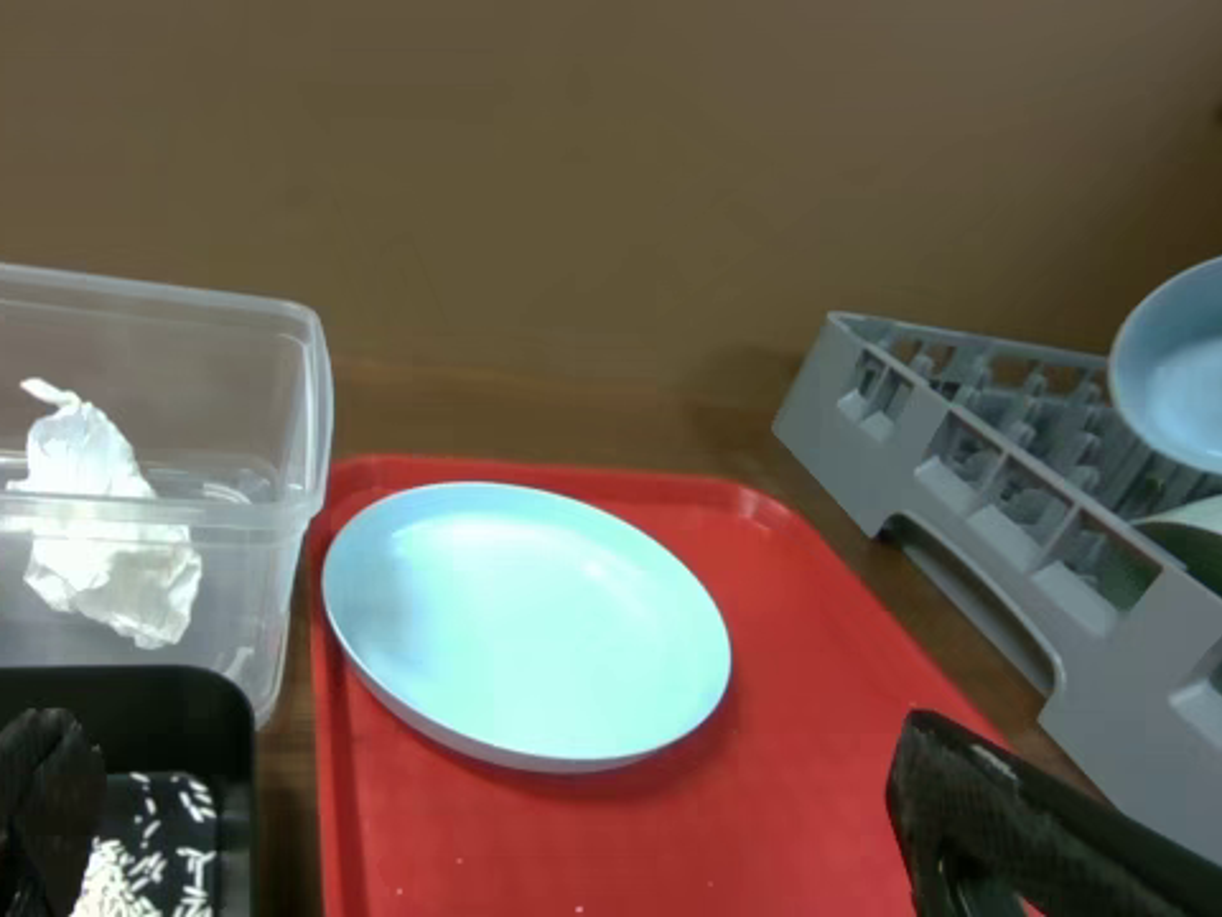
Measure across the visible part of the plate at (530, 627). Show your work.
True span ≈ 18.0 cm
Opposite edges: (324, 578), (726, 679)
Span in the image = √((726 - 324)² + (679 - 578)²) = 414 px
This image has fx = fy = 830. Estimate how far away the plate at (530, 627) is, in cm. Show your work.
Distance = focal length × true span / span in the image = 830 × 18.0 / 414 = 36.1 cm
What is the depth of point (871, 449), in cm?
53.8
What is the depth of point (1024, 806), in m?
0.071
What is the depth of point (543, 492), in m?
0.455
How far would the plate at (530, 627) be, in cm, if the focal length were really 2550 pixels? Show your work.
Distance = focal length × true span / span in the image = 2550 × 18.0 / 414 = 110.9 cm
